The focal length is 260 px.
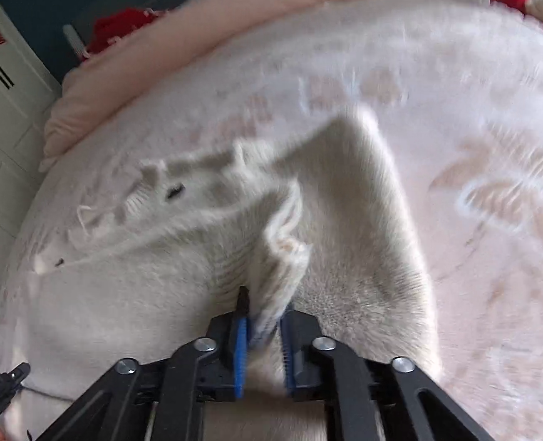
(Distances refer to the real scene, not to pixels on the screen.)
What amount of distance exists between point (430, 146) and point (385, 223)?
0.097m

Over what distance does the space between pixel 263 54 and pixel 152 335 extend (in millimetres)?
469

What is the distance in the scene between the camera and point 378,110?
0.680 ft

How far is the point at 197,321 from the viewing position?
0.472ft

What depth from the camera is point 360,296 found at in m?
0.111

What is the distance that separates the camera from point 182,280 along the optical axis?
16.8cm

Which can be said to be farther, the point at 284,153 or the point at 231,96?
the point at 231,96

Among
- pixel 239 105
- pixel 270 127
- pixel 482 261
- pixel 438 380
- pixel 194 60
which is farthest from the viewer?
pixel 194 60

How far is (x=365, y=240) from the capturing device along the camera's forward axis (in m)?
0.122

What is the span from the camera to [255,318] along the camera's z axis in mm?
101

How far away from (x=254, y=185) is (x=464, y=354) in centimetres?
18.0

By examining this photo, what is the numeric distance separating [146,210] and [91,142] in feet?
1.735

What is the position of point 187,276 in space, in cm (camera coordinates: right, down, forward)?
(-5.8, 3.8, 16.9)

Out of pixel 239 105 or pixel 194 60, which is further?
pixel 194 60

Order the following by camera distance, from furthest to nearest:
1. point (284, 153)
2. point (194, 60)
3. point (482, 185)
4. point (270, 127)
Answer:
point (194, 60) > point (270, 127) > point (284, 153) > point (482, 185)

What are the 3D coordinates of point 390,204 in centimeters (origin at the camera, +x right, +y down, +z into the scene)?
(6.1, -0.8, 12.3)

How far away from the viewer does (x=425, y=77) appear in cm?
21.8

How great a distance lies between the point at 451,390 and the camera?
3.15 inches

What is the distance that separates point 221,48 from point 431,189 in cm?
65.6

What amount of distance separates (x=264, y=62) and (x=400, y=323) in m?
0.423

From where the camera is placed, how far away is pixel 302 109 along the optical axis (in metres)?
0.246

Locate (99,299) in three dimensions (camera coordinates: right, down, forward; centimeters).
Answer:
(-15.9, 7.2, 19.1)

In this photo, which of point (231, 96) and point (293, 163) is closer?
point (293, 163)
